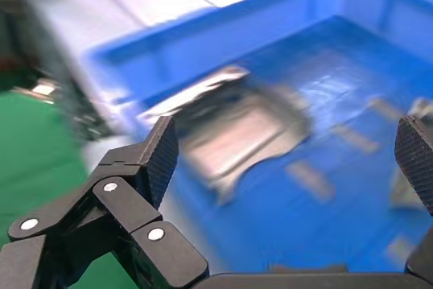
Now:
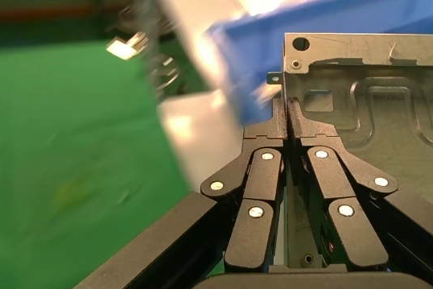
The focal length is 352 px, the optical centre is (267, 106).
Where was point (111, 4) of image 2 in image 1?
[30, 52]
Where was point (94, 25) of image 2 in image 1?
[18, 76]
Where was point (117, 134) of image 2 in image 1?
[30, 189]
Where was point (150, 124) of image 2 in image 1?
[69, 172]
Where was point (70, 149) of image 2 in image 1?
out of view
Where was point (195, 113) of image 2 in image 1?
hidden
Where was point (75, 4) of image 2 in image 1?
out of view
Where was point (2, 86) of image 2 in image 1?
out of view
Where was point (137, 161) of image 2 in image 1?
hidden
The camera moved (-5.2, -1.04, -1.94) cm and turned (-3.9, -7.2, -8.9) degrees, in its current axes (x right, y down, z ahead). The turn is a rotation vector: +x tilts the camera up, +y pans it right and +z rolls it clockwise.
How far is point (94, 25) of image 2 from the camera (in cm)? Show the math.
In image 1: (18, 76)
Lens distortion: small
Without the rotation = (18, 76) rotated by (3.9, 7.2, 8.9) degrees = (86, 22)
Disparity in x = 86 - 94 = -8 px, too small to triangulate
Estimated depth ≈ 222.9 cm
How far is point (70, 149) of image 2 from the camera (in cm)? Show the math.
In image 1: out of view, so can't triangulate
Estimated depth ≈ 59.5 cm
